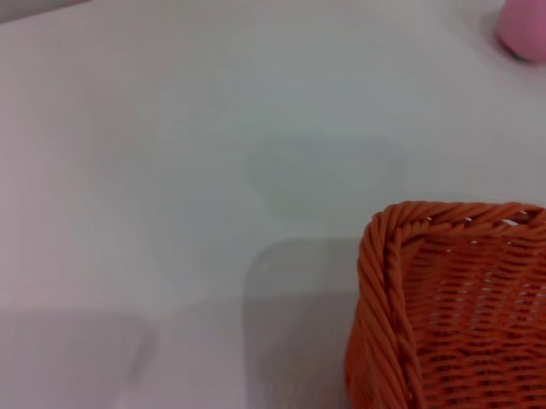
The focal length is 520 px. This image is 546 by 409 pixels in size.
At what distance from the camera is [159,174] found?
297 mm

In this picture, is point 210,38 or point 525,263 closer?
point 525,263

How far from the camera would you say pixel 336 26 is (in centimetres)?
38.4

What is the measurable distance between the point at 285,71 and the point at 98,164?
0.14m

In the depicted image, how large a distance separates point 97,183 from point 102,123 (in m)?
0.04

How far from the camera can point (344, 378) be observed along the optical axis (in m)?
0.25

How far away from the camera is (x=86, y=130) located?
0.30m

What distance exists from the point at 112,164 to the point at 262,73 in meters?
0.12

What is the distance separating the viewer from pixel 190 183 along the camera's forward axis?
0.30 meters

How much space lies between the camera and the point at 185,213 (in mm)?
286

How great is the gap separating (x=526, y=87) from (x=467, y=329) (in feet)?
0.70

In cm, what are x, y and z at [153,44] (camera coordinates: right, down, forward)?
(-7.5, -10.8, 34.8)

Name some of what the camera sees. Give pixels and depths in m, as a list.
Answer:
- peach (525, 30): 0.362 m

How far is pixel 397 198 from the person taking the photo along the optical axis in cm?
31.1

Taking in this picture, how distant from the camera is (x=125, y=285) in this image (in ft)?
0.85

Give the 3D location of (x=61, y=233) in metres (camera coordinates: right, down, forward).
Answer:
(-0.106, 0.014, 0.270)

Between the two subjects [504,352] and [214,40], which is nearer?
[504,352]

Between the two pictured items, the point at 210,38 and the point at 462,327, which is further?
the point at 210,38
